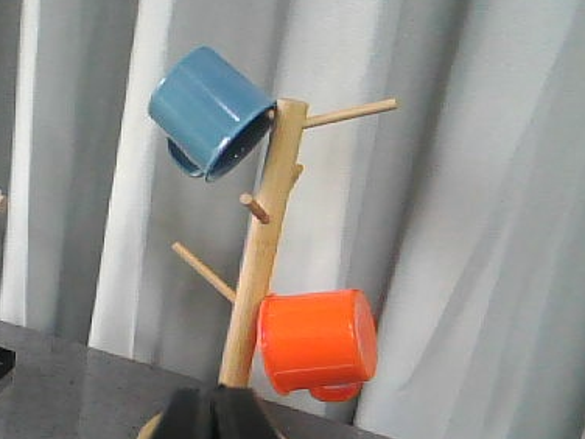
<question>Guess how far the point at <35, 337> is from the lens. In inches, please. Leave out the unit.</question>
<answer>28.9</answer>
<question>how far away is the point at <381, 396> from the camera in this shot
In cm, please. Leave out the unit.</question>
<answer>69.5</answer>
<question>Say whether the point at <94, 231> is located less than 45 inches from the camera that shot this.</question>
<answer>yep</answer>
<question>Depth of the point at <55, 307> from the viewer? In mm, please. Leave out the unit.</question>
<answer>767</answer>
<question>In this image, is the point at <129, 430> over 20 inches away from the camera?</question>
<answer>yep</answer>
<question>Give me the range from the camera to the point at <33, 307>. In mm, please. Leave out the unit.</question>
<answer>753</answer>
